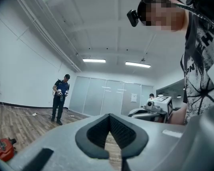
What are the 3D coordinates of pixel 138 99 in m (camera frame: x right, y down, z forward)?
(1.853, 0.828, 3.238)

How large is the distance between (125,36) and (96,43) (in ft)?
5.121

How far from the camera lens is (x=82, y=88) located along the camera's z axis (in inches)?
150.34

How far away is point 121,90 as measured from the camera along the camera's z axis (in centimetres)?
352.0

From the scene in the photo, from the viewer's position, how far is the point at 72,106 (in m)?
3.521

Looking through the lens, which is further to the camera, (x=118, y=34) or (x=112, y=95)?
(x=112, y=95)

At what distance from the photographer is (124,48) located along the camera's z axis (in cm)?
282.4

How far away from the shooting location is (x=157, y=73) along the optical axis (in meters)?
3.502

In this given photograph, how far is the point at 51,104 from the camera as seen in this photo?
8.345ft

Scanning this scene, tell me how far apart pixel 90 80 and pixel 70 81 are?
1.509 metres

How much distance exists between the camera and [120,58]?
3.431m

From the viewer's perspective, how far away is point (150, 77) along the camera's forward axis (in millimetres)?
3554

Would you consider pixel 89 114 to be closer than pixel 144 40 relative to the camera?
No

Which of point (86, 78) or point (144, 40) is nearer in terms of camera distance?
point (144, 40)

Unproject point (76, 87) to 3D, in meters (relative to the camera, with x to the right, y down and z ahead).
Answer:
(-2.123, 0.096, 3.923)

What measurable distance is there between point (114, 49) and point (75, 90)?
357.0cm

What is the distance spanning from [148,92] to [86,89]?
3945 mm
